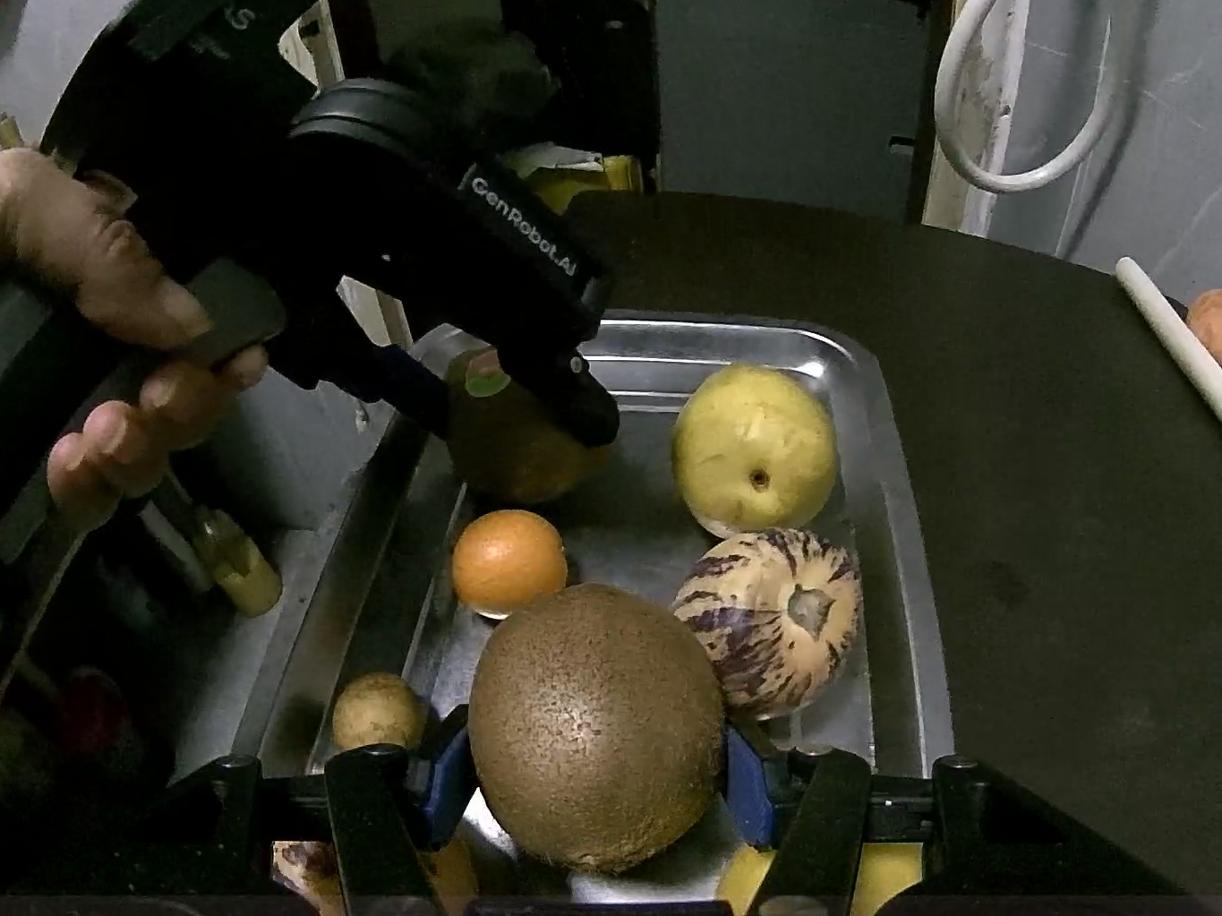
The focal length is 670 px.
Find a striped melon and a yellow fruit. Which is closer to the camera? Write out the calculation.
Striped melon: pixel (772, 603), depth: about 16.4 cm
Yellow fruit: pixel (752, 441), depth: about 19.3 cm
Comparison: 16.4 < 19.3
Closer to the camera: striped melon
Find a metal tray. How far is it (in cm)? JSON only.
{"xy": [384, 607], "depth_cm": 22.7}
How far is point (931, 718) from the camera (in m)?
0.174
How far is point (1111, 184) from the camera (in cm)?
43.2
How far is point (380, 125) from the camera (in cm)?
10.8
